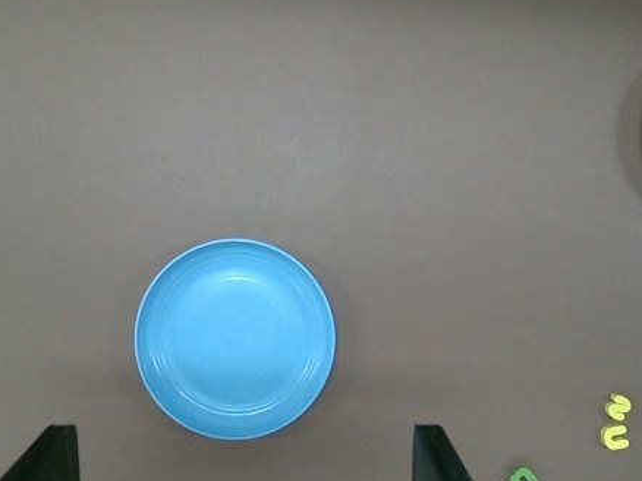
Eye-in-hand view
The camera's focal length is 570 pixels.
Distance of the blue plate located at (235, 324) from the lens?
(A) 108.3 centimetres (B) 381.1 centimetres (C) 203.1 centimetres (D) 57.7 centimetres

D

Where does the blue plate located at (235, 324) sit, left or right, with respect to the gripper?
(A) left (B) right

A

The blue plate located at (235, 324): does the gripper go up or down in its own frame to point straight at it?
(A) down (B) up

A

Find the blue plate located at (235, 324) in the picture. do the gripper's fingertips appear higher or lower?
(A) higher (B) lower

B

